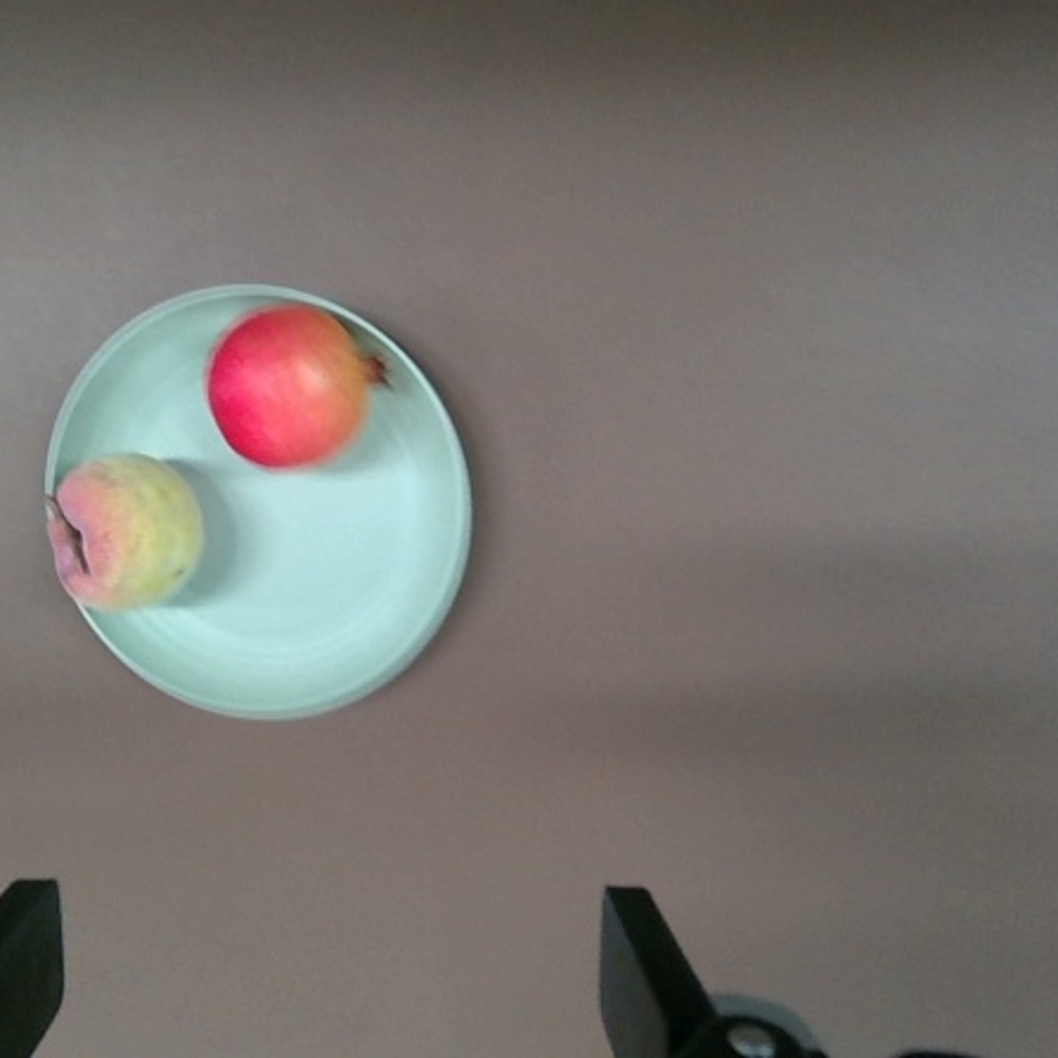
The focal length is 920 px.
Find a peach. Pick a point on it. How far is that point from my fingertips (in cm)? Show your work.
Where the fingertips would meet: at (340, 905), depth ≈ 16.4 cm
Peach: at (124, 514), depth ≈ 44.0 cm
Ahead = object depth - fingertip depth = 44.0 - 16.4 = 27.6 cm
Right of the fingertips ≈ -12.2 cm
Down from the fingertips ≈ -8.7 cm
Total distance = √(ahead² + right² + down²) = √(27.6² + (-12.2)² + (-8.7)²) = 31.4 cm
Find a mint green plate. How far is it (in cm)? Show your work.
Pixel: (330, 573)
Edge pixels: (203, 291), (322, 711)
Size in the image = √((322 - 203)² + (711 - 291)²) = 437 px
Real size ≈ 23.3 cm
Distance = focal length · real size / size in the image = 920 · 23.3 / 437 = 49.1 cm
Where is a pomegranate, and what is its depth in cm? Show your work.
Pixel: (287, 377)
Edge pixels: (232, 448), (341, 327)
Size in the image = √((341 - 232)² + (448 - 327)²) = 163 px
Real size ≈ 7.7 cm
Distance = focal length · real size / size in the image = 920 · 7.7 / 163 = 43.5 cm
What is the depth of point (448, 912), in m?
0.534
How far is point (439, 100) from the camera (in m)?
0.461
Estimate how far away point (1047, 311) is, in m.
0.447
